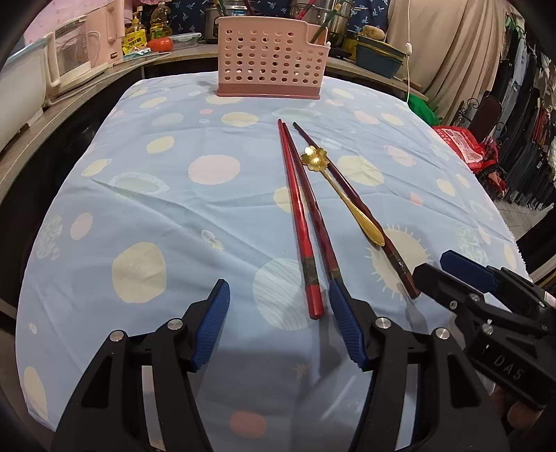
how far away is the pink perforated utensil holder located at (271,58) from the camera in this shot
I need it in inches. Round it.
10 in
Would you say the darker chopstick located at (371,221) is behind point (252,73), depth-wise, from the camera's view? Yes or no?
no
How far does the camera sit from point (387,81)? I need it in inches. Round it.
23 in
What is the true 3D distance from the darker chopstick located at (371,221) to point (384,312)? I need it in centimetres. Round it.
7 cm
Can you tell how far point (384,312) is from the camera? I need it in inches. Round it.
5 in
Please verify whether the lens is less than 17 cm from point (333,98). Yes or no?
no
